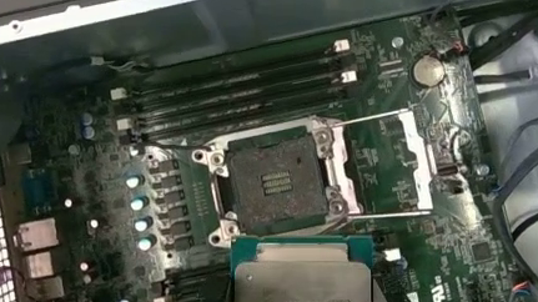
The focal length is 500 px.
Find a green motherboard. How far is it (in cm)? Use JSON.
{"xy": [343, 131], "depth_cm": 32.5}
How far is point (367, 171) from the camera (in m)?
0.33
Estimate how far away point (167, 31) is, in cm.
26.3
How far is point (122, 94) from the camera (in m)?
0.32
